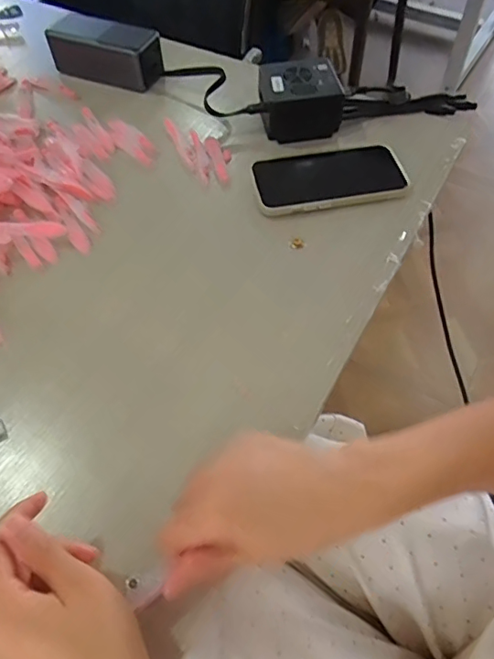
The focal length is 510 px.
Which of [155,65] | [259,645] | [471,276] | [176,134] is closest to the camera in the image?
[259,645]

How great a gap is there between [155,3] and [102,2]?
154mm

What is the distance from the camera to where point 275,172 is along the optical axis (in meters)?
0.486

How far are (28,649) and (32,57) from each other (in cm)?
67.8

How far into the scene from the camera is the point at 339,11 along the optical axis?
1.575m

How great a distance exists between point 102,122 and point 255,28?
1188 millimetres

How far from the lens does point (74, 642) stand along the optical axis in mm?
250

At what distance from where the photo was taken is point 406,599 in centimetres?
41.5

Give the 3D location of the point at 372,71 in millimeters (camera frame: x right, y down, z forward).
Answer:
(416, -852, 1700)

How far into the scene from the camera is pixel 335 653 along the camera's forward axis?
0.362 meters

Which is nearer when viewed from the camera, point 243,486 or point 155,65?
point 243,486

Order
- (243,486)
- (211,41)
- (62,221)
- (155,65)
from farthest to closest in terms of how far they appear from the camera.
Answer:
(211,41) → (155,65) → (62,221) → (243,486)

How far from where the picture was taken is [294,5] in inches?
57.54

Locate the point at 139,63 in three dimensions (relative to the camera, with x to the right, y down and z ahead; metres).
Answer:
(-0.118, -0.291, 0.563)

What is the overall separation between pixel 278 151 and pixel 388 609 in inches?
16.96

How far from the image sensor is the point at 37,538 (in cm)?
27.3

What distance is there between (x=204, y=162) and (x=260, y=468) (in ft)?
1.093

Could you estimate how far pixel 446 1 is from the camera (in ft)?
5.889

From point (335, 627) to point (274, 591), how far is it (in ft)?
0.212

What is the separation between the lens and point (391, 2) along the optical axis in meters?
1.722

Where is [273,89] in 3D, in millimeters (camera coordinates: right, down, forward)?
(26, -238, 510)

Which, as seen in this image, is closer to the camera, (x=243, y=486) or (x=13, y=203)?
(x=243, y=486)

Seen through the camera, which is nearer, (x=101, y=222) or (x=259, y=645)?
(x=259, y=645)
